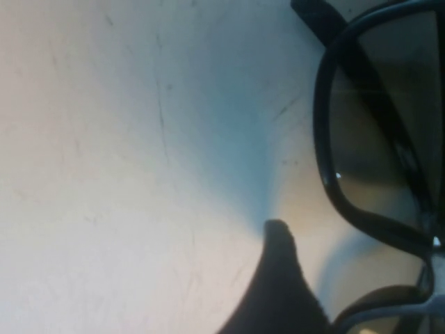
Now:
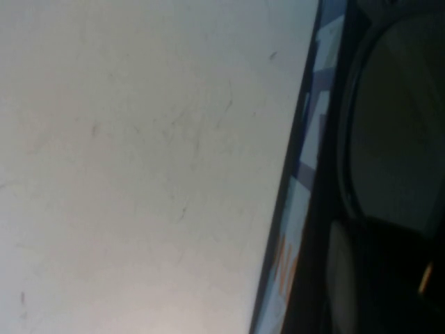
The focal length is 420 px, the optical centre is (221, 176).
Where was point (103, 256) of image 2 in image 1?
out of view
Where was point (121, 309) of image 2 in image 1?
out of view
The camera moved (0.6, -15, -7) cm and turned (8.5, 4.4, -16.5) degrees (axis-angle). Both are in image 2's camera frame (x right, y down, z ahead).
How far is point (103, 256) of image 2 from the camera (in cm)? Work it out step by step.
Same point in image 1: out of view, so can't triangulate
Depth ~ 18.0 cm
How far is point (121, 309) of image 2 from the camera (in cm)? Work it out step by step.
Same point in image 1: out of view, so can't triangulate
Depth ~ 18.4 cm
